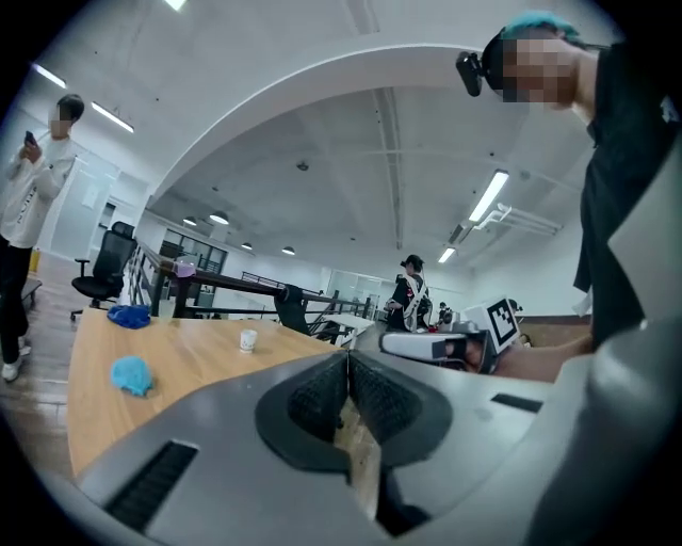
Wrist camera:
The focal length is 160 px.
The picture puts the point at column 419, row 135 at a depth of 1.78m.
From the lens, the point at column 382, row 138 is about 1.93m away.
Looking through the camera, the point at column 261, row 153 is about 2.72m away.
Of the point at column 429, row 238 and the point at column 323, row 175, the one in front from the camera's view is the point at column 323, row 175.
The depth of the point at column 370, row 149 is 2.35m.
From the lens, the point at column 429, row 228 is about 4.11m away.
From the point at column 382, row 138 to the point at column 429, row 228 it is 2.95m.
